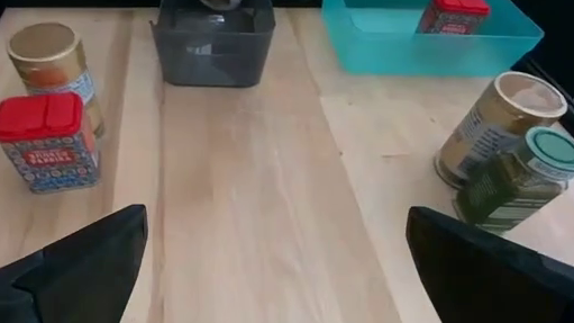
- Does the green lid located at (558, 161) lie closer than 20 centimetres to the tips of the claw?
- No
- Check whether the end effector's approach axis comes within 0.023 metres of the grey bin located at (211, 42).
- No
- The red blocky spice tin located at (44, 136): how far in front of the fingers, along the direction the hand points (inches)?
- 7.1 inches
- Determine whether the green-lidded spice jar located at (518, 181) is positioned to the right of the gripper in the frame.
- Yes
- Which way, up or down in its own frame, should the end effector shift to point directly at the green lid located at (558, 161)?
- Down
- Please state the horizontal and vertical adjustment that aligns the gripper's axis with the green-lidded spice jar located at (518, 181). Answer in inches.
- 8.2 inches to the right, then 2.5 inches down
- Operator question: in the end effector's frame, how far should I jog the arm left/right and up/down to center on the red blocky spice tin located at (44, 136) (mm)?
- 168 millimetres to the left, then 31 millimetres down
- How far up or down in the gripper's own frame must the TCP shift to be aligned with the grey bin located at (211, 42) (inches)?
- 1.3 inches up
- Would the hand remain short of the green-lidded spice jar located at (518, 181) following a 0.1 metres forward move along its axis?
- Yes
